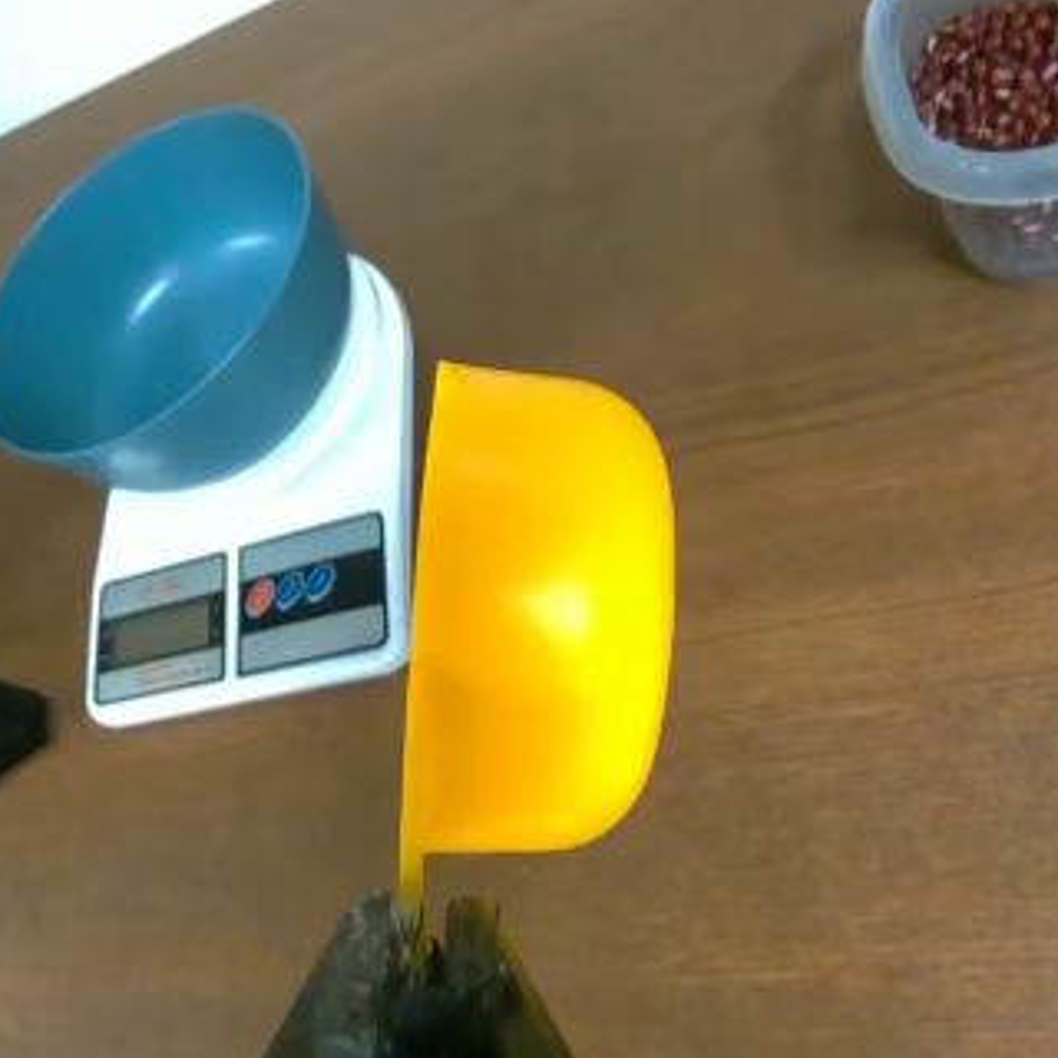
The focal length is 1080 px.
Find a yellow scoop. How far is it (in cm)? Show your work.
Pixel: (550, 537)
Opposite edges: (415, 635), (669, 650)
Size in the image = √((669 − 415)² + (650 − 635)²) = 254 px
Physical size ≈ 2.4 cm
Distance from the camera = focal length × physical size ÷ size in the image = 1080 × 2.4 ÷ 254 = 10.2 cm
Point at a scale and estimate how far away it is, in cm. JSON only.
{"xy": [249, 586], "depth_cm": 43.5}
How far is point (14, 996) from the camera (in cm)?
42.3
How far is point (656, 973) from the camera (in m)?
0.319
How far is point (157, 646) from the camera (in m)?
0.447
